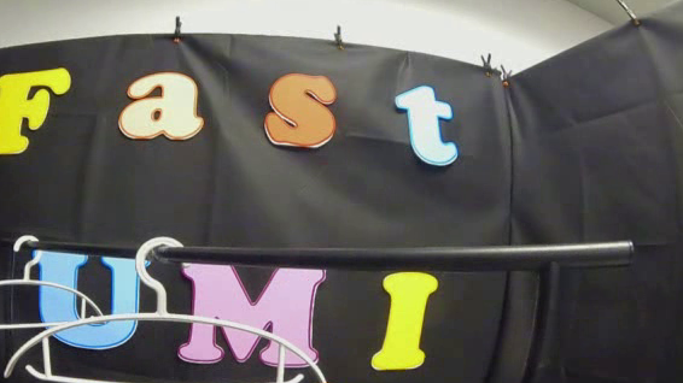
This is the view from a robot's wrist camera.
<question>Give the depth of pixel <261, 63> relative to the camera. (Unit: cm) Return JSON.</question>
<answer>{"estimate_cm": 110.9}</answer>
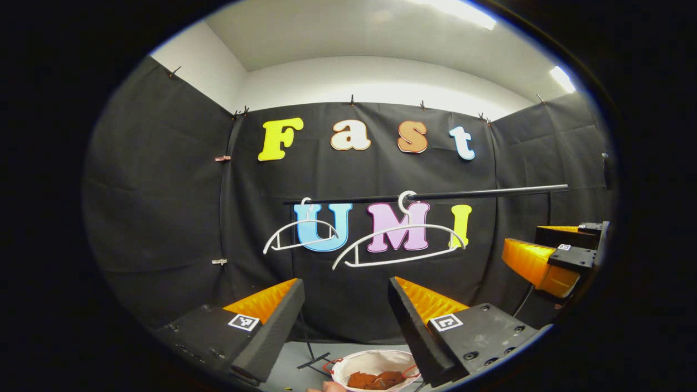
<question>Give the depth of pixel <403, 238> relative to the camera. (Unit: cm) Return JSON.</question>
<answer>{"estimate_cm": 93.6}</answer>
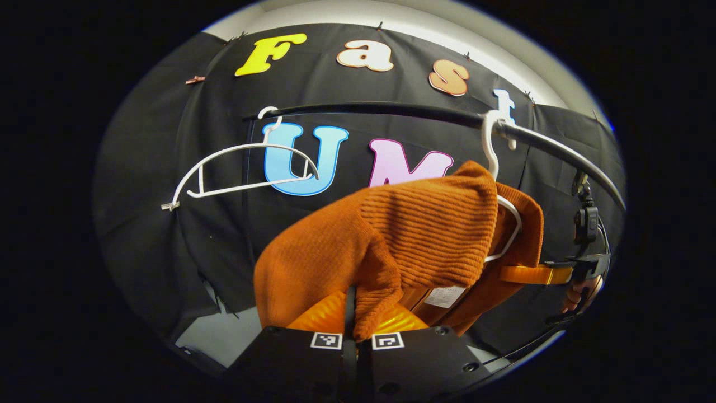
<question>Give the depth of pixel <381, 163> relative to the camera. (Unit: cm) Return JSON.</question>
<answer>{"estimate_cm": 66.0}</answer>
